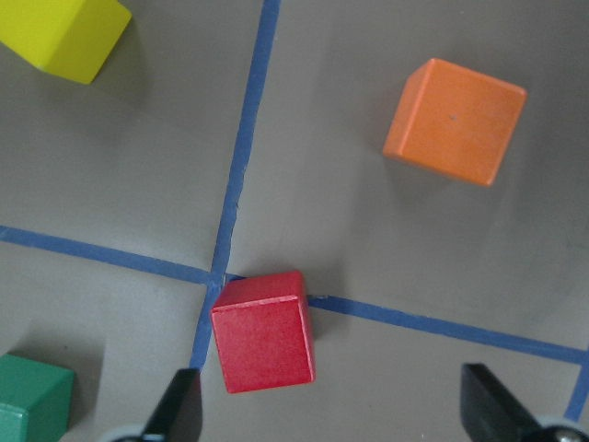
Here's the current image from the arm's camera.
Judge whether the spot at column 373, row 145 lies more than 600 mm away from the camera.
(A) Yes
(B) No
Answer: (B)
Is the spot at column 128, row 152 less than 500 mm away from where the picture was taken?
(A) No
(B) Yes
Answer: (B)
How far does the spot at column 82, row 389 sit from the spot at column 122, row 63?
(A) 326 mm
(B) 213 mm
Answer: (B)
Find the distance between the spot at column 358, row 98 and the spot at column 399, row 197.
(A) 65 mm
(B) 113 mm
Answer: (A)
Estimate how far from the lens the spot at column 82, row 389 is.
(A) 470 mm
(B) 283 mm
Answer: (B)
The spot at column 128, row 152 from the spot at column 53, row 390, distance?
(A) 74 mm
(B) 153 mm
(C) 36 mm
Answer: (B)
